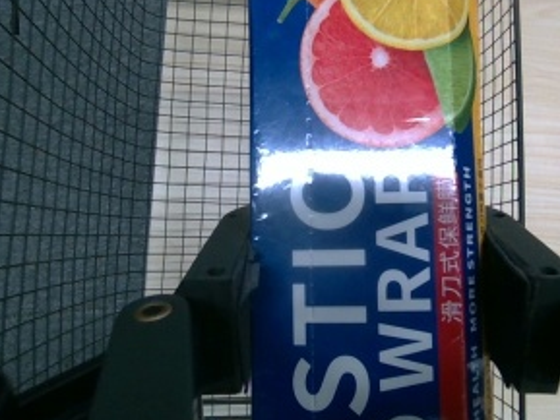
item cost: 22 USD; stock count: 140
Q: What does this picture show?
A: A black gripper is holding a blue box of plastic wrap over a black wire mesh basket.
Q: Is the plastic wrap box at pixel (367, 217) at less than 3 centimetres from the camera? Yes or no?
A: No.
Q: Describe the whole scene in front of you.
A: My dark gripper fingers are on either side of a long blue box with large white lettering and pictures of citrus slices. Behind it is a black wire mesh basket, with a pale wood-look surface visible through and beside it. A bright glare runs across the box.
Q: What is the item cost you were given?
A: The item cost is 22 USD.
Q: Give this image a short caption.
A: Gripper holding a plastic wrap box
